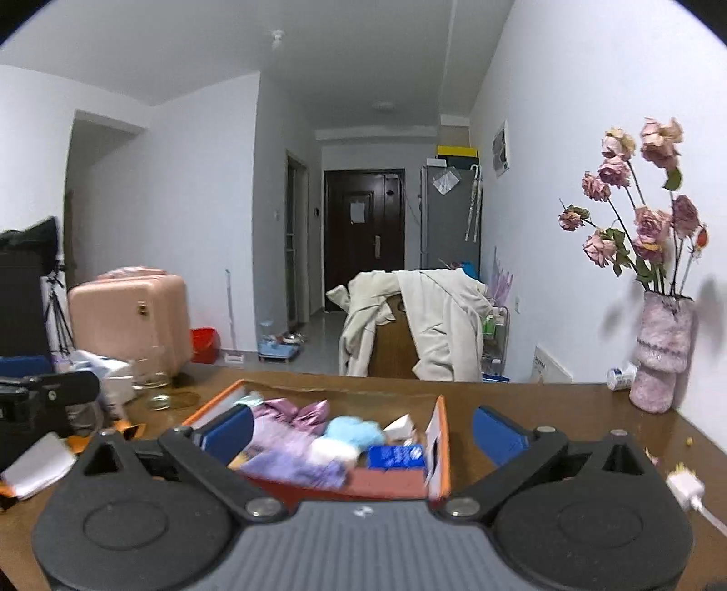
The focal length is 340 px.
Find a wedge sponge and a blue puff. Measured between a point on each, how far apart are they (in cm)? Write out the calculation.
Wedge sponge: pixel (400, 425), depth ≈ 49.3 cm
Blue puff: pixel (355, 430), depth ≈ 46.6 cm
Gap across the image ≈ 6.7 cm
Depth gap = 49.3 - 46.6 = 2.7 cm
Straight-line distance = sqrt(gap across the image^2 + depth gap^2) = sqrt(6.7^2 + 2.7^2) = 7.2 cm
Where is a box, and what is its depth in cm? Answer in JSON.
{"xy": [391, 482], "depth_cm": 35.3}
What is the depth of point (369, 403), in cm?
51.3
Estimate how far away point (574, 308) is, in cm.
111.1
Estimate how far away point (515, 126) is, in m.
1.65
